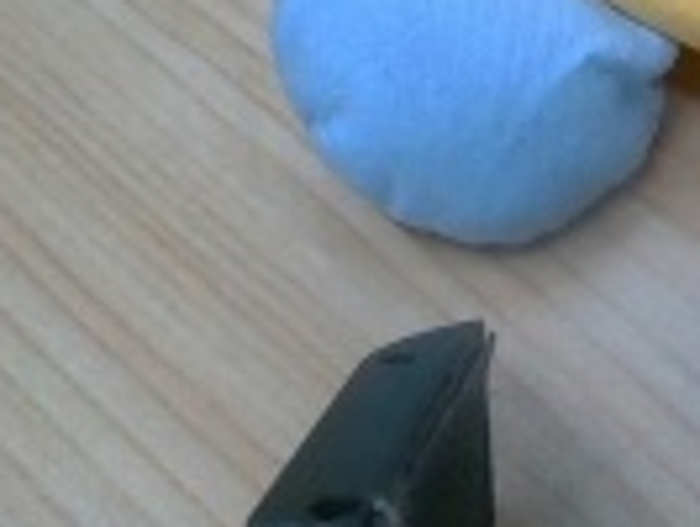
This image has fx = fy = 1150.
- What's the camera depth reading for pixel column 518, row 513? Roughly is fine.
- 11 cm.
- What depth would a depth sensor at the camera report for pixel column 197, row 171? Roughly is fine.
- 14 cm.
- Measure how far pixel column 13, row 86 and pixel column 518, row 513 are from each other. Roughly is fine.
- 8 cm.
